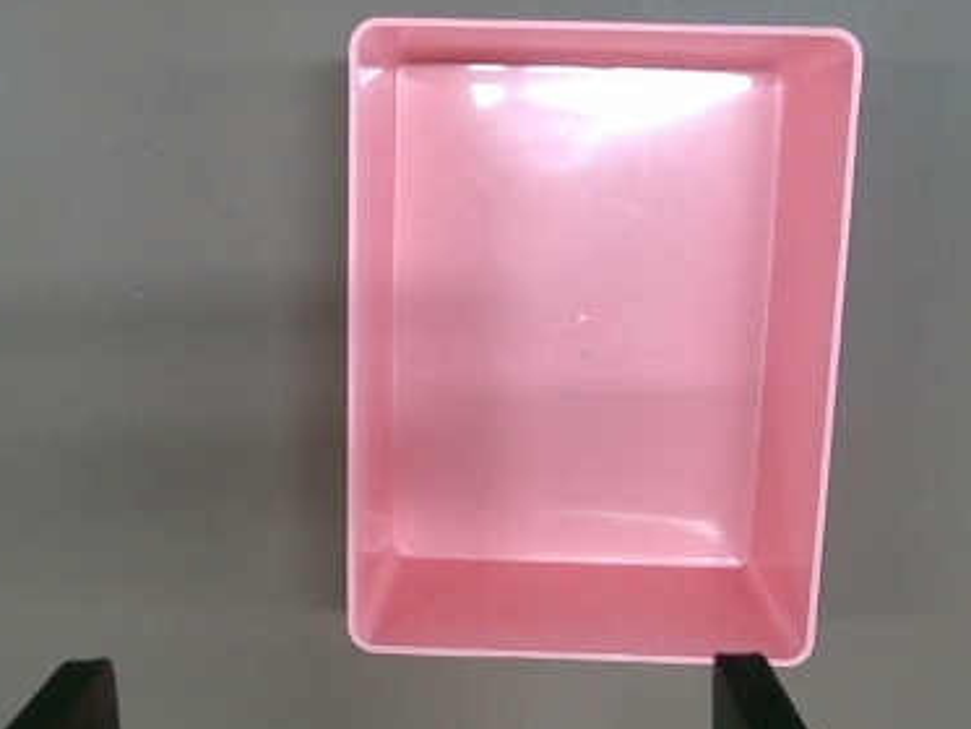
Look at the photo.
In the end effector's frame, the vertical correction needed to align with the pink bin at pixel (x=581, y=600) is 155 mm down.
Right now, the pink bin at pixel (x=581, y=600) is 430 mm from the gripper tips.
